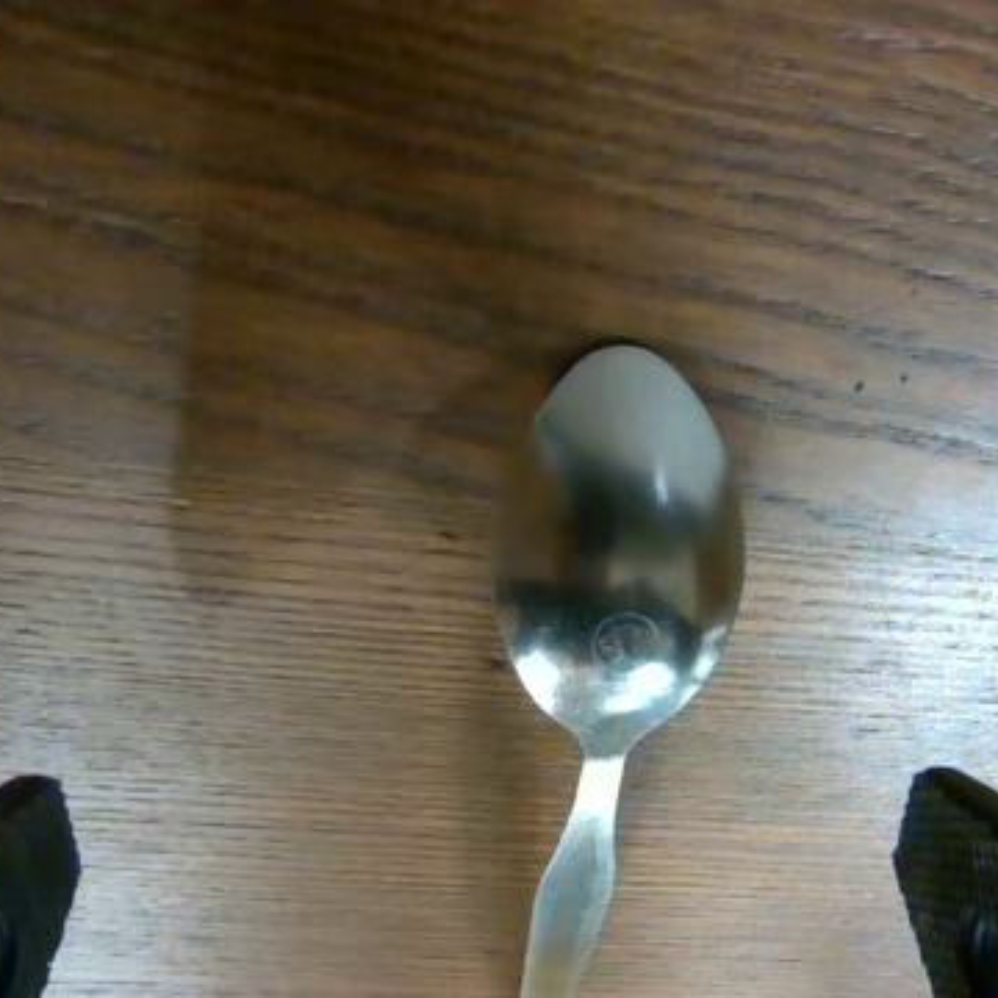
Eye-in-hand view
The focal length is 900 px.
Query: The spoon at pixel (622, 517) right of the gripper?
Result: Yes
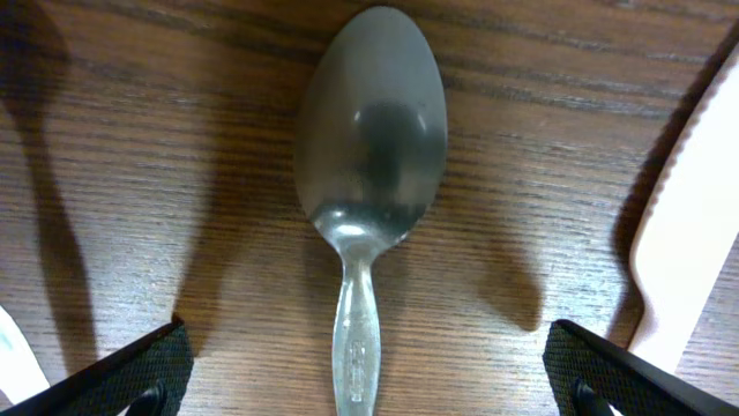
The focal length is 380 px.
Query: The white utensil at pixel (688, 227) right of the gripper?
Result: Yes
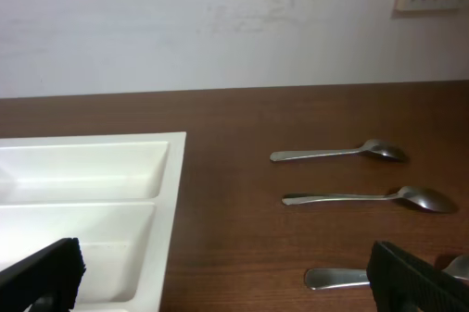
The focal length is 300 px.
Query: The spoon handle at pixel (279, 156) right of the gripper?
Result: Yes
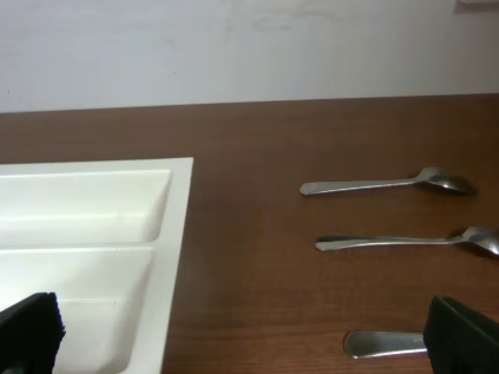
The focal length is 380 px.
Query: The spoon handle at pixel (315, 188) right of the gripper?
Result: Yes
